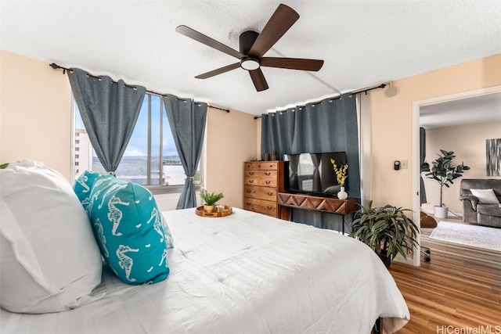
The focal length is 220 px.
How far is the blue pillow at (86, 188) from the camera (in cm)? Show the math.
Edge pixels: (101, 173), (85, 209)
True size ≈ 22.2 cm
Size in pixels = √((101 - 85)² + (209 - 173)²) = 39 px
Distance from the camera = focal length × true size / size in pixels = 220 × 22.2 / 39 = 125.2 cm
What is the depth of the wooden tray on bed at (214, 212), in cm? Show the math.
Edge pixels: (195, 211), (232, 211)
True size ≈ 37.8 cm
Size in pixels = 232 - 195 = 37 px
Distance from the camera = focal length × true size / size in pixels = 220 × 37.8 / 37 = 224.8 cm
